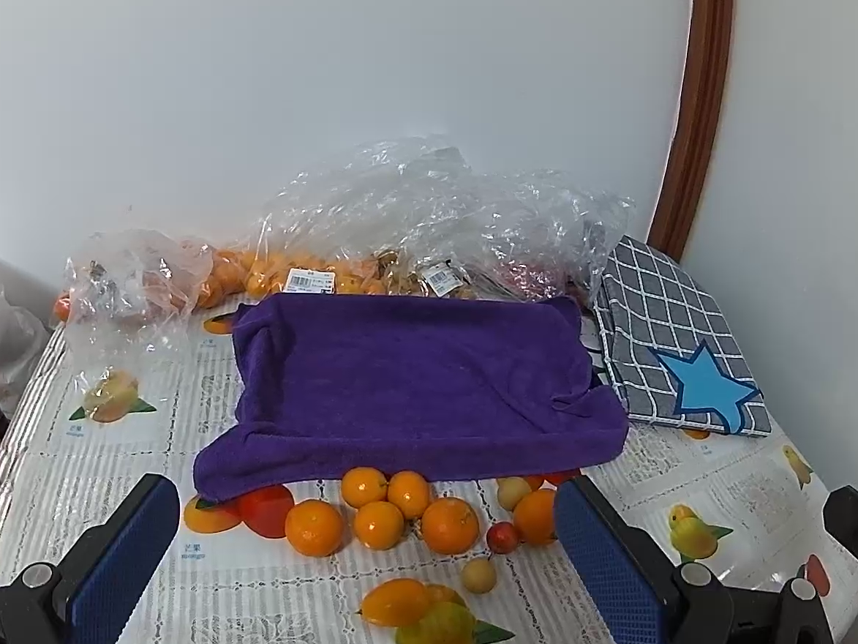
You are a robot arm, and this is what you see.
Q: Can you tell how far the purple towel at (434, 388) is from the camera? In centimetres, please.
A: 43.0 cm, roughly.
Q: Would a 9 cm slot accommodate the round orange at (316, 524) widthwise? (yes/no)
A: yes
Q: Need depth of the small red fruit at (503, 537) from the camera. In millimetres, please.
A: 290 mm.
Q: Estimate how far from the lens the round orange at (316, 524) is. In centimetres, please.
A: The depth is 28.1 cm.
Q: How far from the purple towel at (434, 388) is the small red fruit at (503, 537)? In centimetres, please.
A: Straight line: 17.2 cm.
